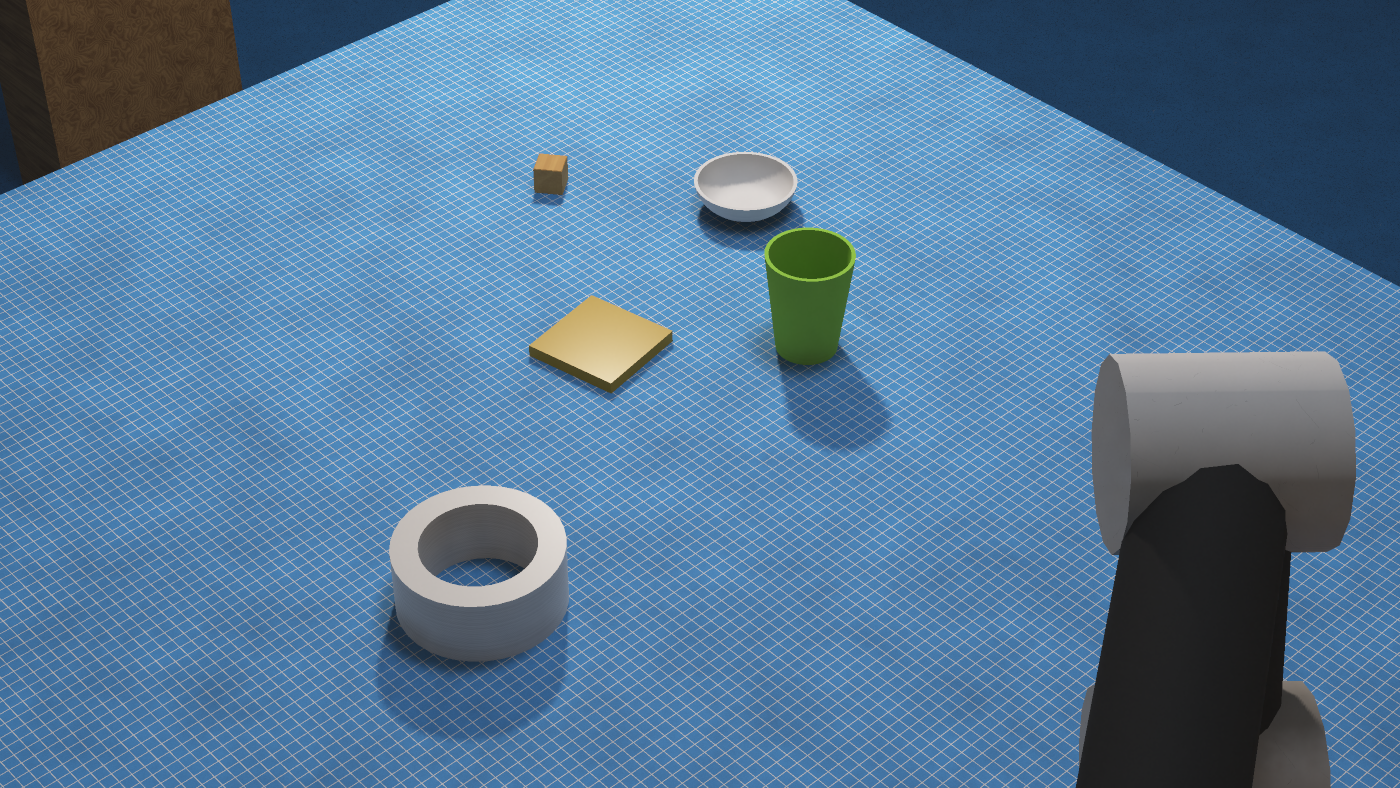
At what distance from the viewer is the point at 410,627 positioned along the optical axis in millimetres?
1446

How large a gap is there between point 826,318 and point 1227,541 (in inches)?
24.12

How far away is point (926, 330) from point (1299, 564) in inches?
13.23

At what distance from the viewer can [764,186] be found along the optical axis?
1.83 m

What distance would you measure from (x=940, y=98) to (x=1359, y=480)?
1.787 feet

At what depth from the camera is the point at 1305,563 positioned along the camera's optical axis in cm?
150.9

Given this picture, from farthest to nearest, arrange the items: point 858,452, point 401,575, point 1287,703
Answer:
point 858,452, point 401,575, point 1287,703

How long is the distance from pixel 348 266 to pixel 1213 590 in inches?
35.24

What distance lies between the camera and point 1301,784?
1.13 meters

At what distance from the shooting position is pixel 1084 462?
1.59 m

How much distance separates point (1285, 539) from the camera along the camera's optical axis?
1.09 m

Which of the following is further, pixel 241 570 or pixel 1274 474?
pixel 241 570

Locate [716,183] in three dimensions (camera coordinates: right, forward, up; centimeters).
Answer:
(1.3, 183.1, 16.8)

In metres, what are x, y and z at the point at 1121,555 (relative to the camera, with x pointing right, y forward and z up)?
(0.200, 1.092, -0.077)

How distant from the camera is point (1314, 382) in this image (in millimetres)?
1095

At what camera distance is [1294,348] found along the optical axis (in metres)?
1.68

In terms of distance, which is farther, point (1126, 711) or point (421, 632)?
point (421, 632)
